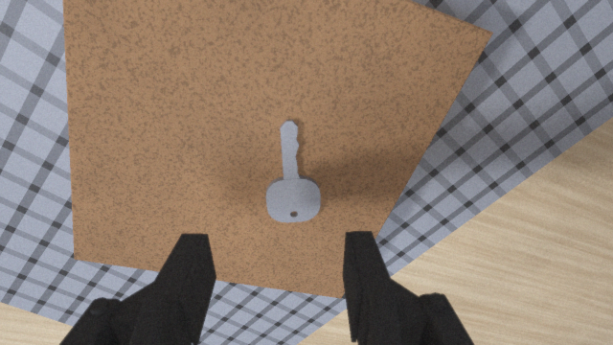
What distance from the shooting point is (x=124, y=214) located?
16.7cm

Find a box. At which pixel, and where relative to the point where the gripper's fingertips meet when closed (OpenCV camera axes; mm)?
(220, 111), offset (-26, -57, 14)

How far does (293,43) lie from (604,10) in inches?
5.87

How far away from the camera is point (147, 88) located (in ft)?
0.442

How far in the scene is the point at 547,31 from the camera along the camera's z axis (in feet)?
0.524

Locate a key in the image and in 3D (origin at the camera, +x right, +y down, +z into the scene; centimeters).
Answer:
(292, 184), at (-0.7, 0.6, 16.1)

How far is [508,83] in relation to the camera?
173 mm

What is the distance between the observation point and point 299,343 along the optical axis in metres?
0.286

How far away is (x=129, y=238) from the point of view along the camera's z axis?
0.175 m

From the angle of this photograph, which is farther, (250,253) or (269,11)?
(250,253)

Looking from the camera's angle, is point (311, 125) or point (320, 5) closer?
point (320, 5)

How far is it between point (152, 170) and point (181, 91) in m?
0.042

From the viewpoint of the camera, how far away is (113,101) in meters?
0.136

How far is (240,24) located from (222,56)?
14mm

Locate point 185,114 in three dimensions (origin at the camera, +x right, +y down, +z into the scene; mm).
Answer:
(-51, -24, 142)

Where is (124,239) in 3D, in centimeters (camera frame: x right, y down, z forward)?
(-9.5, 3.5, 17.6)

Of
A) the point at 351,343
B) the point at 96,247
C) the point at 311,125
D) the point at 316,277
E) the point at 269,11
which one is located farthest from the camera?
the point at 351,343

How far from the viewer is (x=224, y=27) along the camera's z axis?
0.410 feet

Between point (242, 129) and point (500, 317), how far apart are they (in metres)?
0.280
